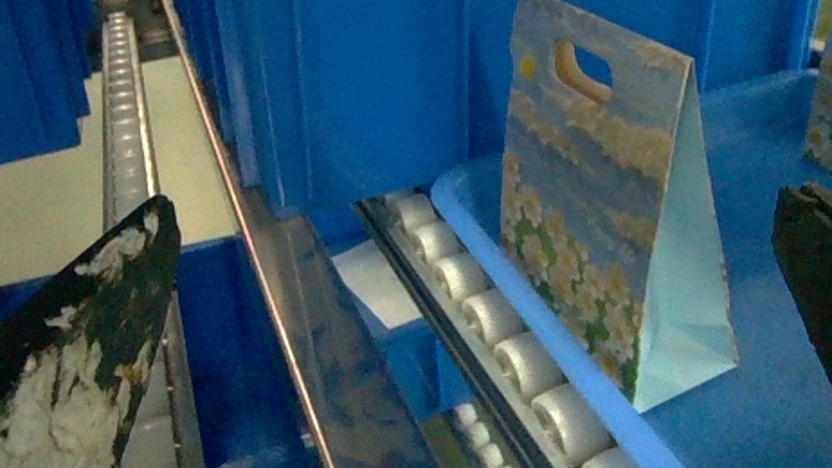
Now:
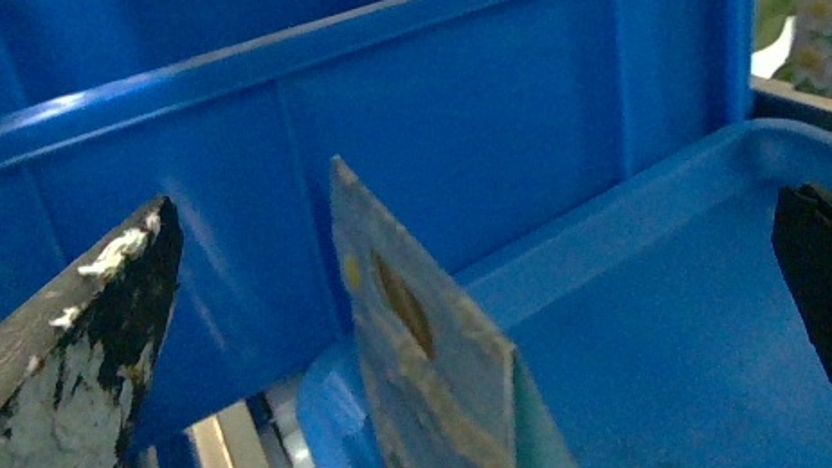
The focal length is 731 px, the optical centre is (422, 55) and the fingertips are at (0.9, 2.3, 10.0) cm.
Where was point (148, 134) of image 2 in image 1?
out of view
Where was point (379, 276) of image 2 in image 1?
[555, 63]
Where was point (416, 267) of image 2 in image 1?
[605, 35]
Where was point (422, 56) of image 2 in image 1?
out of view
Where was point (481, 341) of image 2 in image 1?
[664, 64]
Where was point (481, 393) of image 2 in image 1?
[656, 100]
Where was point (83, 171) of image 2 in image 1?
out of view
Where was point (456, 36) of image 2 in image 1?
out of view
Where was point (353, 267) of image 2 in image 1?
[529, 63]
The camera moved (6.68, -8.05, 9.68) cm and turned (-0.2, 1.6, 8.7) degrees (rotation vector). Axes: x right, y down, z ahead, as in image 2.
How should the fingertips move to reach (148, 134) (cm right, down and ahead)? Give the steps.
Same point in image 1: out of view, so can't triangulate
Estimated depth ≈ 29.8 cm
Right of the camera = (x − centre x) × depth ÷ focal length = (148 − 422) × 29.8 ÷ 731 = -11.2 cm
Down from the camera = (y − centre y) × depth ÷ focal length = (134 − 55) × 29.8 ÷ 731 = 3.2 cm
Offset = (right, down, depth) − fingertips = (-11.2, 3.2, 29.8) − (0.9, 2.3, 10.0) = (-12.1, 0.9, 19.8) cm
Would the fingertips close on that exact spot? no
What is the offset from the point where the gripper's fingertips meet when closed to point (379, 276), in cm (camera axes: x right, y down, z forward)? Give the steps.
Same point in image 1: (555, 63)
Lens distortion: small
Corrected for the turn = (555, 63) rotated by (0.2, -1.6, -8.7) degrees = (534, 42)
Parallax in y = 42 − 276 = -234 px
Pixels from centre = 42 − 55 = -13 px
Depth = (focal length × move down − pixels from centre × move ahead) ÷ parallax = (731 × (-8.05) − (-13) × 9.68) ÷ (-234) = (-5884.55 − (-125.84)) ÷ (-234) = -5758.71 ÷ (-234) = 24.6 cm
Right of the camera = (x − centre x) × depth ÷ focal length = (379 − 422) × 24.6 ÷ 731 = -1.4 cm
Down from the camera = (y − centre y) × depth ÷ focal length = (276 − 55) × 24.6 ÷ 731 = 7.4 cm
Offset = (right, down, depth) − fingertips = (-1.4, 7.4, 24.6) − (0.9, 2.3, 10.0) = (-2.3, 5.1, 14.6) cm
Would the fingertips close on that exact spot? no
